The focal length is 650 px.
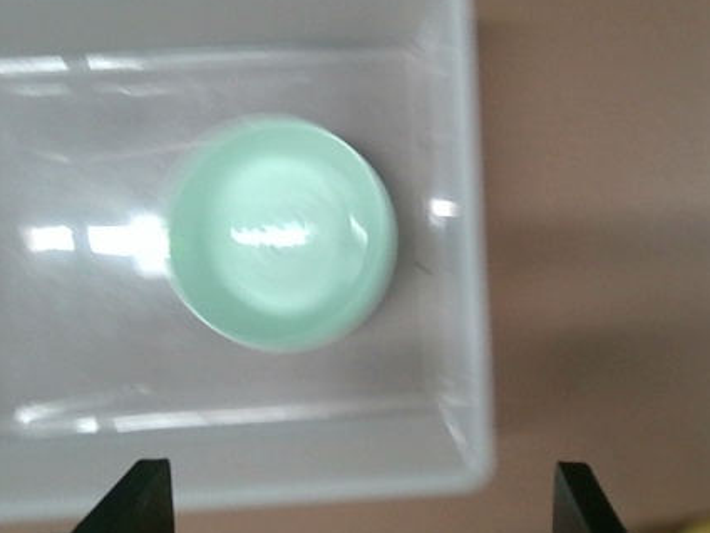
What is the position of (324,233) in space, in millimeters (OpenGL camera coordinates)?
(-18, 19, -384)

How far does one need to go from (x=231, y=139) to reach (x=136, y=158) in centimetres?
5.7

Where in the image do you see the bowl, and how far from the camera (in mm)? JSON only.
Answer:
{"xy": [283, 237], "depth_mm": 385}

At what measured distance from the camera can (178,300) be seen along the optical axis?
0.388m

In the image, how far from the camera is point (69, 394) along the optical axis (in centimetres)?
39.2

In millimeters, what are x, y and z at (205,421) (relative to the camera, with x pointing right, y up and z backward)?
(-88, -91, -391)

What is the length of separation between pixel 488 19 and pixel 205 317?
0.785 ft

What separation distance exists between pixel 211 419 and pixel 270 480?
102mm

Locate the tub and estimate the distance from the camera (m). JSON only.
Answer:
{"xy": [468, 181], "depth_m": 0.284}

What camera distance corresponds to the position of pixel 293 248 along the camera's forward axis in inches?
15.17

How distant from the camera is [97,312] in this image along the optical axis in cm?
39.0

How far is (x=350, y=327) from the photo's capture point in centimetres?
38.7

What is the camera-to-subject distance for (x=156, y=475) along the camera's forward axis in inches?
5.80

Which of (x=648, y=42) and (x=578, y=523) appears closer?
(x=578, y=523)

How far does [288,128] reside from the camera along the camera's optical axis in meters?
0.376

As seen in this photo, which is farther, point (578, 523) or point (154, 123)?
point (154, 123)

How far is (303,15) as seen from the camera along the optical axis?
34.3cm

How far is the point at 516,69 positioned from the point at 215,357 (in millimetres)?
247
